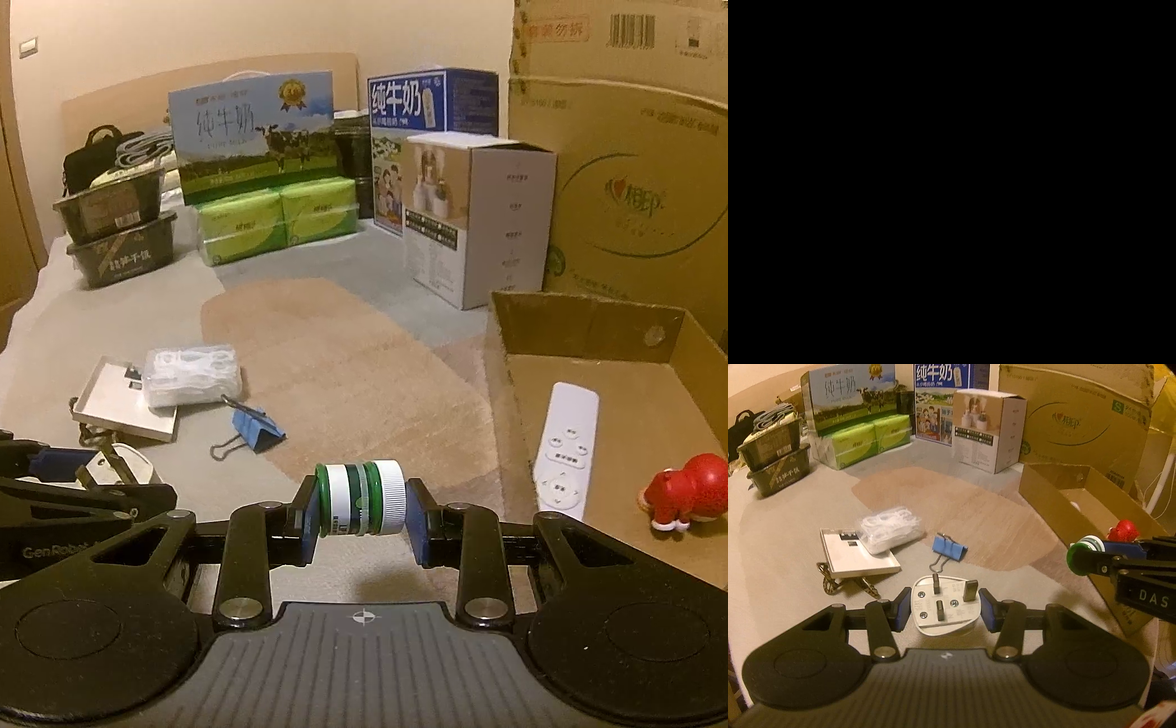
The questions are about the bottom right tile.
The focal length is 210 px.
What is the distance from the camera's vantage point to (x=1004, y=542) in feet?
0.957

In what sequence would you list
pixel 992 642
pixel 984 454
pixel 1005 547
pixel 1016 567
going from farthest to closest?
pixel 984 454
pixel 1005 547
pixel 1016 567
pixel 992 642

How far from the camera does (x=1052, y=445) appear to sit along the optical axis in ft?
1.420

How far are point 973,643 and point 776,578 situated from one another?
0.285 metres

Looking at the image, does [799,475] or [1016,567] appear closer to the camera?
[1016,567]

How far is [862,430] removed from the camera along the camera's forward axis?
0.466 m

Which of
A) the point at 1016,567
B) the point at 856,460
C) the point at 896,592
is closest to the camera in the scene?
the point at 896,592

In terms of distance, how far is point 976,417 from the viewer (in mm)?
396

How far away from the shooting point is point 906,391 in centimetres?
58.5

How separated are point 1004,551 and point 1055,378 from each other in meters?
0.430

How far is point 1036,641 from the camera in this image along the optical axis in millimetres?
186

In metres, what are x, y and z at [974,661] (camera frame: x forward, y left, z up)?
(0.056, -0.009, -0.037)

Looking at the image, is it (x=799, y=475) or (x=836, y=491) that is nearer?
(x=836, y=491)

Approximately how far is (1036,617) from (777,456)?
24.40 inches

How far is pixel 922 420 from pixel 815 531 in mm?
498

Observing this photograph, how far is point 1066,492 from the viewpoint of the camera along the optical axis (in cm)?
40.6

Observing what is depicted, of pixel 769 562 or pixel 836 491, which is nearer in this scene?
pixel 769 562

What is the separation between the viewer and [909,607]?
126 millimetres

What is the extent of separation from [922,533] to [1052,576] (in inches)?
7.43

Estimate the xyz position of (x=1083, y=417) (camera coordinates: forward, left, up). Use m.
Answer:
(0.335, -0.314, 0.284)

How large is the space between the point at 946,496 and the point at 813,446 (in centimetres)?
48.1

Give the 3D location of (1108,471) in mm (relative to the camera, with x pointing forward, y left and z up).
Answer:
(365, -387, 168)

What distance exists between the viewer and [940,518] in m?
0.329
